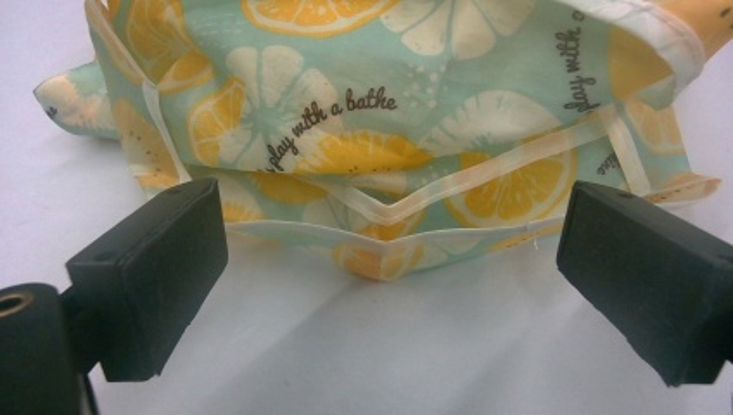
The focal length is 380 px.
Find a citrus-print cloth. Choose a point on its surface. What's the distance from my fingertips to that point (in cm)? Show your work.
Where the fingertips would meet: pixel (400, 214), depth ≈ 11.2 cm
Citrus-print cloth: pixel (395, 125), depth ≈ 10.4 cm
Ahead = object depth - fingertip depth = 10.4 - 11.2 = -0.8 cm
Right of the fingertips ≈ -0.2 cm
Down from the fingertips ≈ -2.5 cm
Total distance = √(ahead² + right² + down²) = √((-0.8)² + (-0.2)² + (-2.5)²) = 2.6 cm
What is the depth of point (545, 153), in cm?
12.3
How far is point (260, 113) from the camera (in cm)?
11.0
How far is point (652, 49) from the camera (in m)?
0.084
